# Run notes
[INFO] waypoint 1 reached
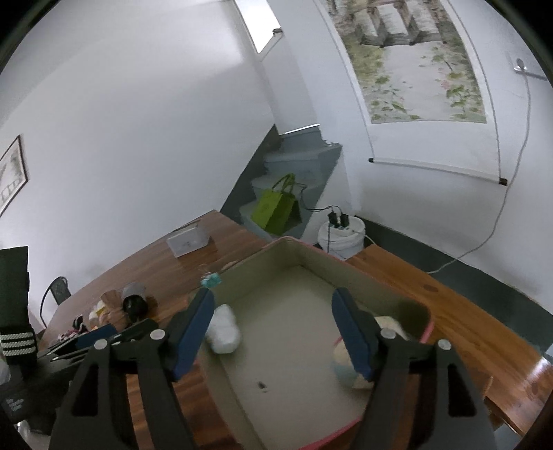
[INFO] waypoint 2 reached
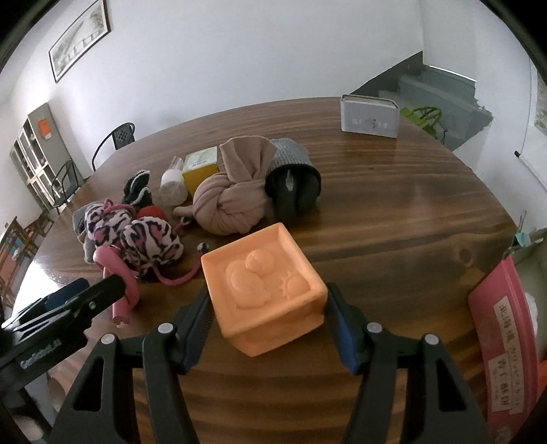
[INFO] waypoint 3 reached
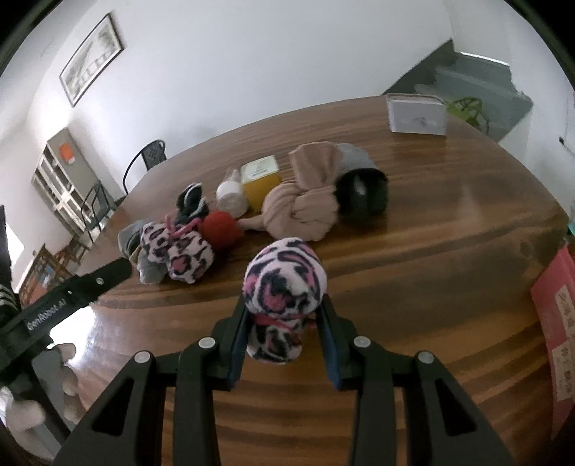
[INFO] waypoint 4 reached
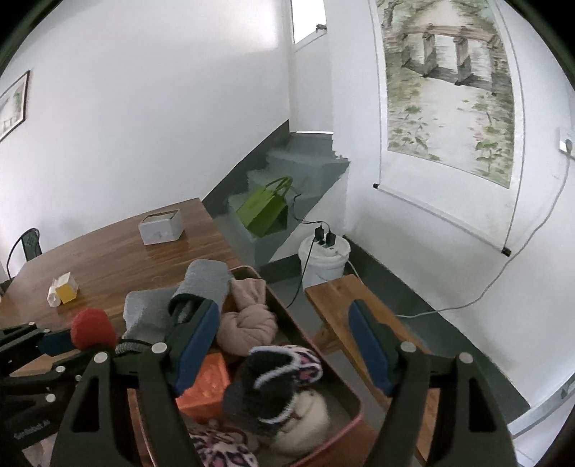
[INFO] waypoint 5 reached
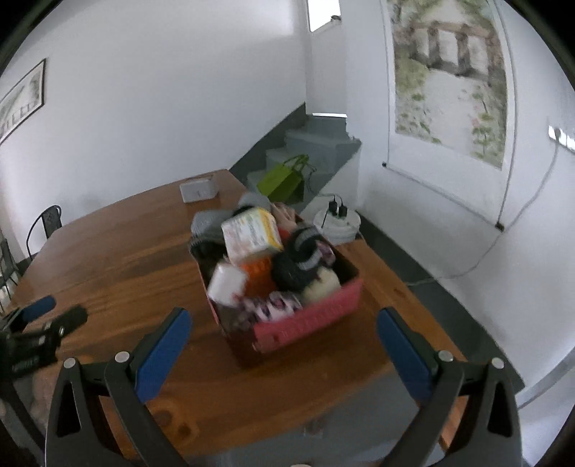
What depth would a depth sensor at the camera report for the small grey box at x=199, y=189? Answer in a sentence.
It's 624 millimetres away.
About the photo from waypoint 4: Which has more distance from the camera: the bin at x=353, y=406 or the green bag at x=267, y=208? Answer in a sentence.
I think the green bag.
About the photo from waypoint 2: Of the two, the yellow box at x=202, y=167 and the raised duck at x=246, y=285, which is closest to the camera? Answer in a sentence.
The nearer one is the raised duck.
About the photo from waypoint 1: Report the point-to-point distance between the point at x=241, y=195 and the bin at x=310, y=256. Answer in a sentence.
It comes to 1880 millimetres.
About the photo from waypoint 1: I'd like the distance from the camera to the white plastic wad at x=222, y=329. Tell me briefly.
Estimated at 223 millimetres.
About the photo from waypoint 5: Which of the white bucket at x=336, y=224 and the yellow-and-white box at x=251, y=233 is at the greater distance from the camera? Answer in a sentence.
The white bucket is the farther one.
